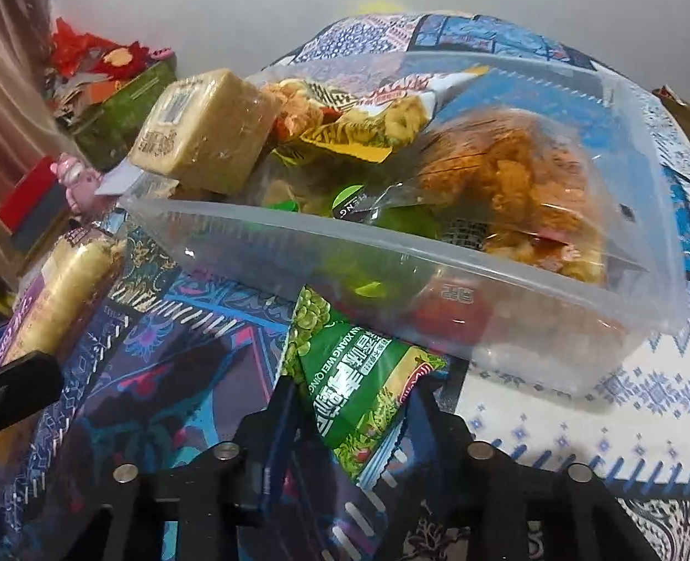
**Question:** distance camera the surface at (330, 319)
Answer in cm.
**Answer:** around 13 centimetres

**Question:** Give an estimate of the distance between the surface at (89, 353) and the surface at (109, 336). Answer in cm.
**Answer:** around 3 centimetres

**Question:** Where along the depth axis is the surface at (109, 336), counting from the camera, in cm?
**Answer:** around 20 centimetres

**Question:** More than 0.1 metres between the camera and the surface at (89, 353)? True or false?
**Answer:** true

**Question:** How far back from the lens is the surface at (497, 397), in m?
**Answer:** around 0.12 metres

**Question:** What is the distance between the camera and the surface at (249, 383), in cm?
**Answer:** around 14 centimetres

